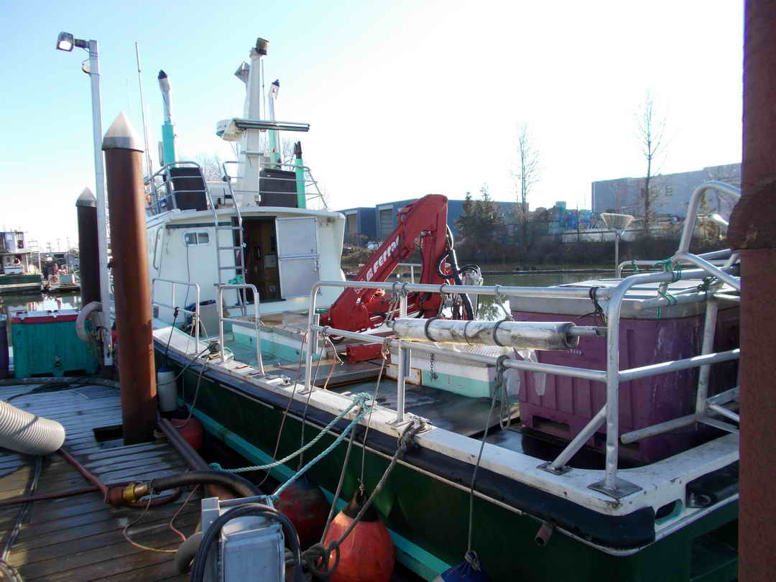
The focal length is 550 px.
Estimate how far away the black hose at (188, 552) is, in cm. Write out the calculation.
Edge pixels: (195, 531), (179, 573)
Physical span ≈ 25.5 cm
Span in pixels = √((195 − 179)² + (573 − 531)²) = 45 px
Depth = focal length × physical span ÷ span in pixels = 550 × 25.5 ÷ 45 = 311.7 cm
